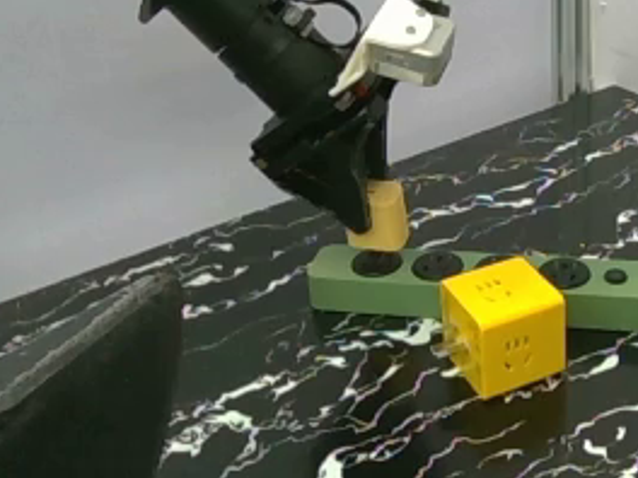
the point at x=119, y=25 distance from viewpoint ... 31 inches
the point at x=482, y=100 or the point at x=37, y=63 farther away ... the point at x=482, y=100
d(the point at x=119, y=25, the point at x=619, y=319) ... 18 inches
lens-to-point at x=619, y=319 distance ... 24 inches
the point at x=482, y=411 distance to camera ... 23 inches
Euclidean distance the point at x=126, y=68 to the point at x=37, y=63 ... 3 inches
